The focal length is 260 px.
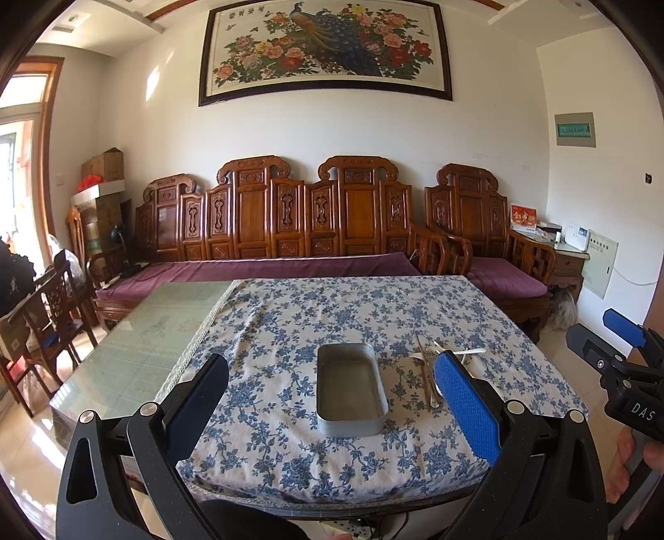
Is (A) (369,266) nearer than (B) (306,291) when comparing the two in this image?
No

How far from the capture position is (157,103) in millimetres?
1293

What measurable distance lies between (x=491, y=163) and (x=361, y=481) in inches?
81.21

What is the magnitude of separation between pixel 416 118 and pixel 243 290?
1.558 m

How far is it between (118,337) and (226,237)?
112.7 cm

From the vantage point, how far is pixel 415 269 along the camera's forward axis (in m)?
1.384

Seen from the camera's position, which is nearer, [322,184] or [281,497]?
[281,497]

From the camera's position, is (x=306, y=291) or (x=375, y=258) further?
(x=375, y=258)

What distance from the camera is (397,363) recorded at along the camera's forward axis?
22.31 inches

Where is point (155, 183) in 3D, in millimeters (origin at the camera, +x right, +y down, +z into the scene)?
(-1373, -774, 1532)

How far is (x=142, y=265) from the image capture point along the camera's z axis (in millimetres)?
1526

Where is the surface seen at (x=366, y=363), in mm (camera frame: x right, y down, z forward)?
(80, 186, 564)

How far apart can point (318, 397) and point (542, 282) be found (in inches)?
61.61

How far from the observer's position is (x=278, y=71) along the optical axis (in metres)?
1.275

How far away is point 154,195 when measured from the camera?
156.2 cm

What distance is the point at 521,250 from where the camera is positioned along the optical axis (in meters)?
1.416

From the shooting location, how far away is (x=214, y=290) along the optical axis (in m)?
0.927
